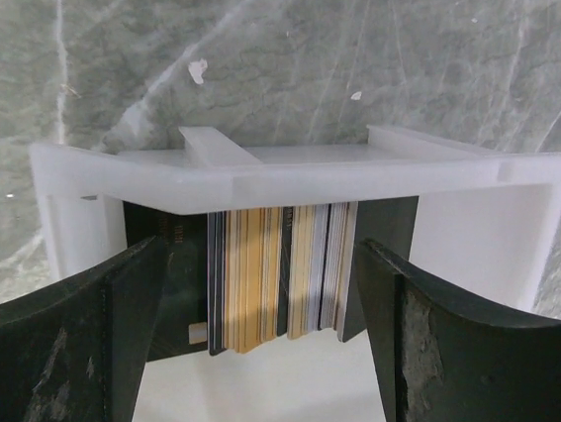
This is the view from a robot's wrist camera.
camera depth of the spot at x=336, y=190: 0.114 m
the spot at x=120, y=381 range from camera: 0.105 m
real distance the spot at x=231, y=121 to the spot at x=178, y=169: 0.077 m
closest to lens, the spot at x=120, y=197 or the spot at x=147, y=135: the spot at x=120, y=197
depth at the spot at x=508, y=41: 0.207 m
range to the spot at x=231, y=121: 0.169 m
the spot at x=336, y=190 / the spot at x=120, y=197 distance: 0.060 m
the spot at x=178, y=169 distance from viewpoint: 0.097 m
